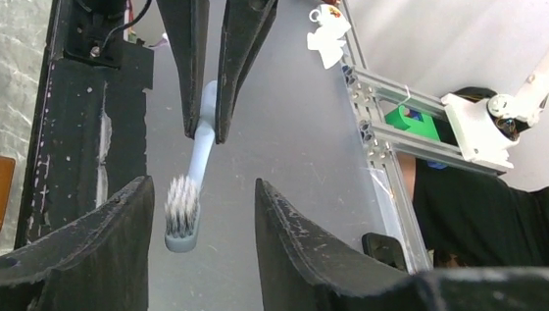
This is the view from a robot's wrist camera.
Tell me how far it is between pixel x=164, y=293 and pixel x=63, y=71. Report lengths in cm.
About 27.2 centimetres.
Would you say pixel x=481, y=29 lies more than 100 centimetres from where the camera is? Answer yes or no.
Yes.
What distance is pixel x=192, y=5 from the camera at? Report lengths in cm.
About 16.4 centimetres.
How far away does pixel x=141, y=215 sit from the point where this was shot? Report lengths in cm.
About 11.6 centimetres.
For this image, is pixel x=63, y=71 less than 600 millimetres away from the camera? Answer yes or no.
Yes.
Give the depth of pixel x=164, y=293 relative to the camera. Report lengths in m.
About 0.418 metres.
